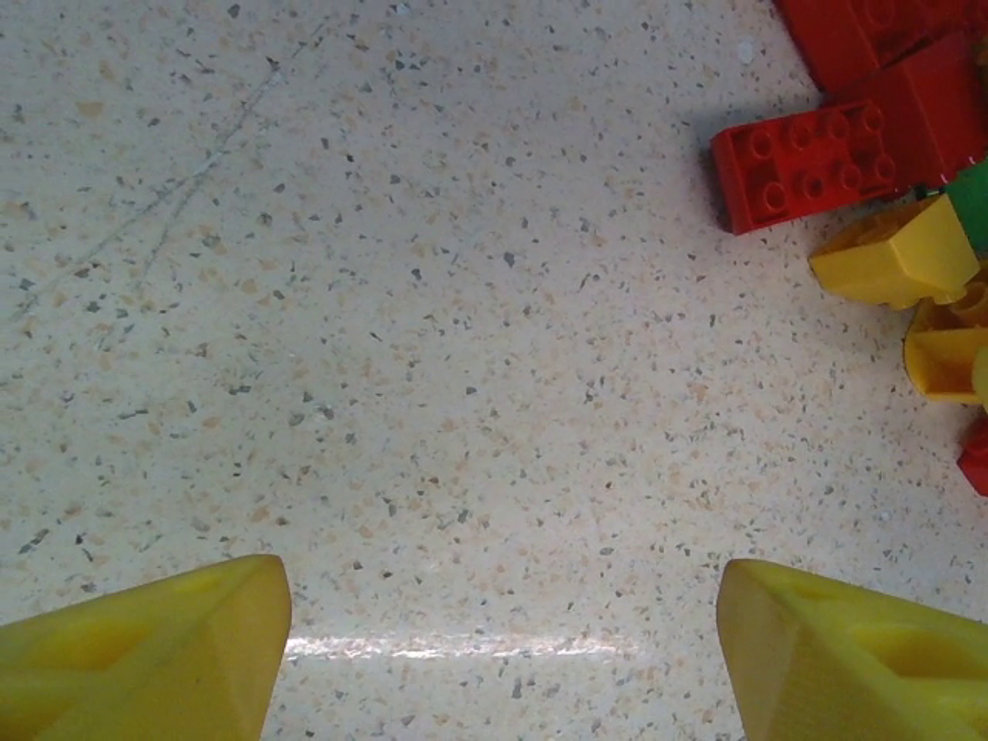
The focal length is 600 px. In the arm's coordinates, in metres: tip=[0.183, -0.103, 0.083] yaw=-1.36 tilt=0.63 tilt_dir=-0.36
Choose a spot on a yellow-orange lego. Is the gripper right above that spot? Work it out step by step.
Yellow-orange lego: pixel (906, 253)
Going straight down, the gripper lands at: (403, 507)
Offset right in the picture ≈ 0.150 m
Offset up in the picture ≈ 0.074 m
Picture right, in the arm's axes = (cos(yaw), sin(yaw)) = (cos(-1.36), sin(-1.36)) = (0.209, -0.978)
Picture up, in the arm's axes = (-sin(yaw), cos(yaw)) = (0.978, 0.209)
Move = offset right × picture right + offset up × picture up = 0.150 × (0.209, -0.978) + 0.074 × (0.978, 0.209) = (0.104, -0.131) m
New position = tip + move = (0.183, -0.103) + (0.104, -0.131) = (0.287, -0.234) m
Length of the move = √(0.104² + (-0.131)²) = 0.167 m
Lined up (within 0.02 m)? 0.167 ≥ 0.02, so no
